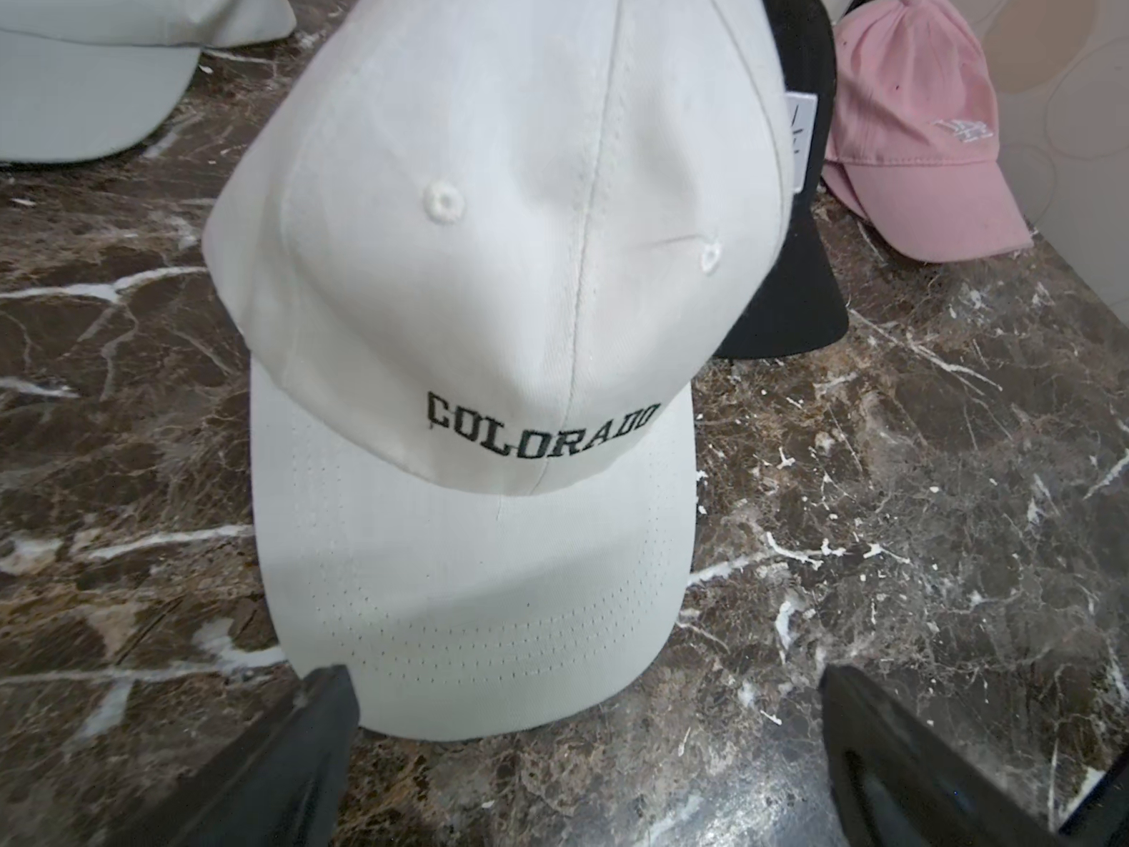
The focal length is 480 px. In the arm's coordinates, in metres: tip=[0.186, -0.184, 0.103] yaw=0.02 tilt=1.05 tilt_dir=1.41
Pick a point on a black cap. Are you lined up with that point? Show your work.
Black cap: pixel (792, 321)
Spot straight below the gripper: (505, 708)
Offset right in the picture ≈ 0.157 m
Offset up in the picture ≈ 0.193 m
Picture right, in the arm's axes = (cos(yaw), sin(yaw)) = (cos(0.02), sin(0.02)) = (1.000, 0.020)
Picture up, in the arm's axes = (-sin(yaw), cos(yaw)) = (-0.020, 1.000)
Move = offset right × picture right + offset up × picture up = 0.157 × (1.000, 0.020) + 0.193 × (-0.020, 1.000) = (0.153, 0.196) m
Target = tip + move = (0.186, -0.184) + (0.153, 0.196) = (0.339, 0.012) m
Distance to move = √(0.153² + 0.196²) = 0.249 m
Lined up (within 0.02 m)? 0.249 ≥ 0.02, so no
